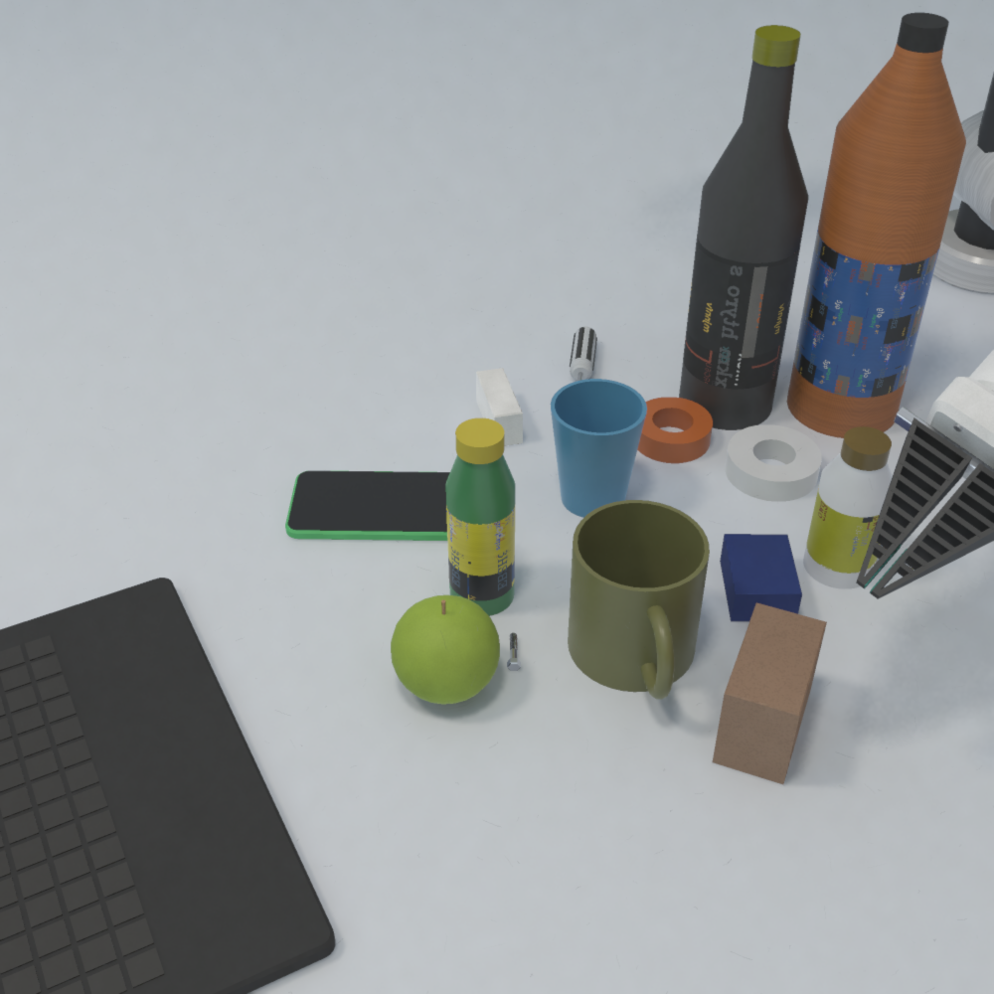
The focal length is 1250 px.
Input: What distance is the phone seen at column 369, row 506 from the camera at? Round it.
Output: 91 cm
Input: Need the closer of the mug seen at column 630, row 615 and the bottle seen at column 878, row 239 to the camera.
Output: the mug
Input: How much distance separates the camera from the point at column 653, row 570? Round it.
Output: 82 cm
